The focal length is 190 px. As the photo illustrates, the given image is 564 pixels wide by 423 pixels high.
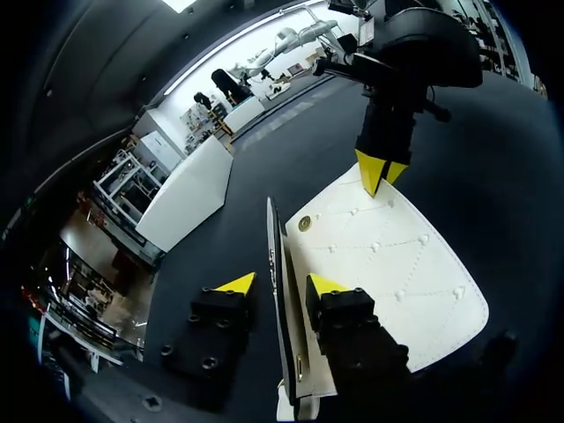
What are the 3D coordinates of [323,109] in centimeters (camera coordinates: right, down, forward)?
(14.8, -35.3, 57.7)

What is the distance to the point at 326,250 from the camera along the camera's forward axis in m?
0.173

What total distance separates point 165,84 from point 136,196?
11.732ft

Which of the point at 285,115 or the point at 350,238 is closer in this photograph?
the point at 350,238

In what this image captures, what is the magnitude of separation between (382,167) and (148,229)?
645 mm

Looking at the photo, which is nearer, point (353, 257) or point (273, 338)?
point (353, 257)

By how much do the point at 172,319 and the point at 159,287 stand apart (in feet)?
0.588

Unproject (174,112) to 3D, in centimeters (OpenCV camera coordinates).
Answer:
(-338.7, -311.0, 462.4)

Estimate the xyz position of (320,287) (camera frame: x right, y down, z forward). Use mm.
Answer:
(21, 42, 95)

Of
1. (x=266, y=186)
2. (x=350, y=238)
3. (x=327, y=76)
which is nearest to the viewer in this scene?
(x=350, y=238)

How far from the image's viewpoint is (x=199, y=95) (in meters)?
4.234

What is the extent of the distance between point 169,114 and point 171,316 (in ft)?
20.955

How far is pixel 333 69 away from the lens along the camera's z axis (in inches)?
4.11

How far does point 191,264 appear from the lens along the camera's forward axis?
1.307 feet

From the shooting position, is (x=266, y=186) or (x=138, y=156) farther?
(x=138, y=156)

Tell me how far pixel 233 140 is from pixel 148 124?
208.04 inches

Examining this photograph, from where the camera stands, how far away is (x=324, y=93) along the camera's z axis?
75.2cm

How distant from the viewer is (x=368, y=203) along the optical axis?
164mm

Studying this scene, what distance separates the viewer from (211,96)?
453.7cm

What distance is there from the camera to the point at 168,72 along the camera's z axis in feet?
11.219

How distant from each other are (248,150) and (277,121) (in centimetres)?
23.2

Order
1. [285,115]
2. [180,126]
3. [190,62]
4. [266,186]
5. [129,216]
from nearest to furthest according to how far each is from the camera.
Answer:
[266,186]
[285,115]
[129,216]
[190,62]
[180,126]

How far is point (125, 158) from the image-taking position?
10.565 feet
